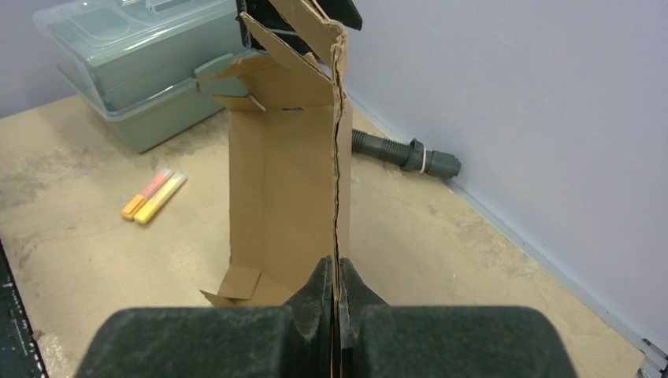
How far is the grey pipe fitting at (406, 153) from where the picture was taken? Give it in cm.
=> ~69.2 centimetres
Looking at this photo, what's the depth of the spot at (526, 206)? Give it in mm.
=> ~633 millimetres
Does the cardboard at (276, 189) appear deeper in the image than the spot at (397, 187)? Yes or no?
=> No
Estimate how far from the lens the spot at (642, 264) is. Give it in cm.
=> ~52.3 centimetres
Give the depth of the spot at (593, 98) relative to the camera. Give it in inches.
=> ~18.5 inches
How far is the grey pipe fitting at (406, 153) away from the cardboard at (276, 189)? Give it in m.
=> ~0.348 metres
